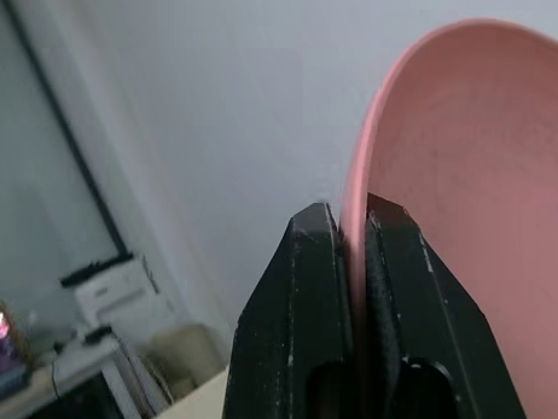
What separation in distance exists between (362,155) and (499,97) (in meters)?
0.093

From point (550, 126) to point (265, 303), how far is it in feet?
0.490

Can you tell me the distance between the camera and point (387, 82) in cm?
9.9

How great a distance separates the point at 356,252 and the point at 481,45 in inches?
4.02

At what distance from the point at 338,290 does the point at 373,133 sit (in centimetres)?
3.9

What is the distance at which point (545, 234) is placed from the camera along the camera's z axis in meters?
0.161

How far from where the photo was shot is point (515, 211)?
15.6 cm

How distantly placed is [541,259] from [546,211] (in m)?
0.019

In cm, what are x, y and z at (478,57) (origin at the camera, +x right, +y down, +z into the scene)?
(6.3, -4.8, 14.4)

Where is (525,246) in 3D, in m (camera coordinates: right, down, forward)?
(0.081, 0.012, 0.153)

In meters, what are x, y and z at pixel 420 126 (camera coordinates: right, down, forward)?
(0.040, -0.024, 0.131)

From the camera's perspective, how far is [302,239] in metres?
0.073

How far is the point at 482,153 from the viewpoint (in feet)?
0.496

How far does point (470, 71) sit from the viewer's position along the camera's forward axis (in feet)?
0.474

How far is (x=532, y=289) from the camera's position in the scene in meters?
0.147

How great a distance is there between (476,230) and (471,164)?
2.1 centimetres

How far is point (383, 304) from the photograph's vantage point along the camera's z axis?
2.64 inches

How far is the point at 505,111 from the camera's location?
0.516ft
